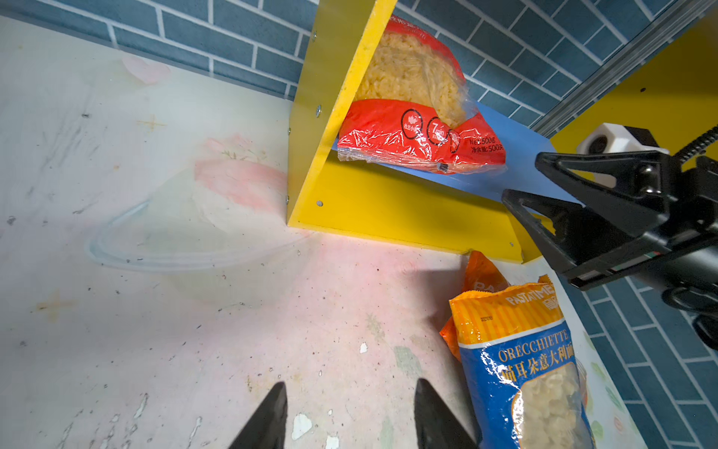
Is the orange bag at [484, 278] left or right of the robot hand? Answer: right
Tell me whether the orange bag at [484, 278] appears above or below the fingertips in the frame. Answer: above
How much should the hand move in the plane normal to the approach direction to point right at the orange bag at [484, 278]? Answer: 21.9 cm right; 13.5 cm down
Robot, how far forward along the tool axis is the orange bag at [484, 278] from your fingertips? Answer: ~27.1 cm
